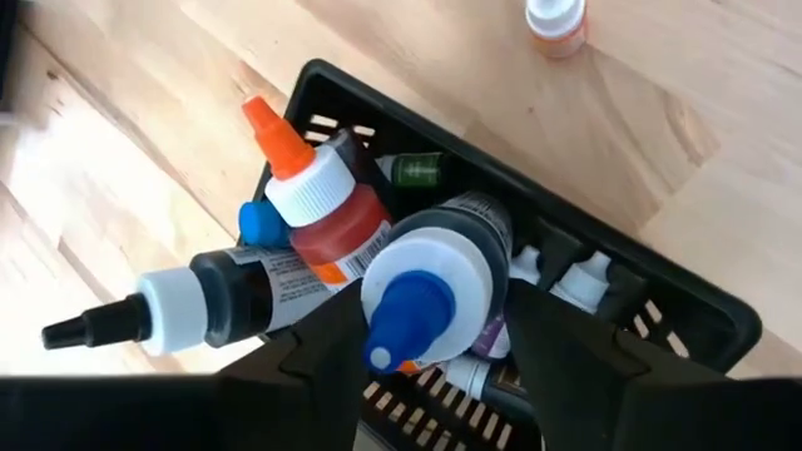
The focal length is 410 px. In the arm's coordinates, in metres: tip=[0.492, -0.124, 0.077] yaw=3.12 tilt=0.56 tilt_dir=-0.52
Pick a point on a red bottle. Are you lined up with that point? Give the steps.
Red bottle: at (332, 211)
Going straight down, the gripper lands at: (513, 259)
Error right in the image ~ -0.040 m
Error up in the image ~ 0.023 m
Image right, in the arm's axes = (cos(yaw), sin(yaw)) = (cos(3.12), sin(3.12)) = (-1.000, 0.022)
Image up, in the arm's axes = (-sin(yaw), cos(yaw)) = (-0.022, -1.000)
Move = error right * image right + error up * image up = -0.040 * (-1.000, 0.022) + 0.023 * (-0.022, -1.000) = (0.039, -0.024) m
Goal = tip + move = (0.492, -0.124) + (0.039, -0.024) = (0.531, -0.148) m
Length of the move = sqrt(0.039**2 + (-0.024)**2) = 0.046 m
Lined up (within 0.02 m)? 0.046 >= 0.02, so no
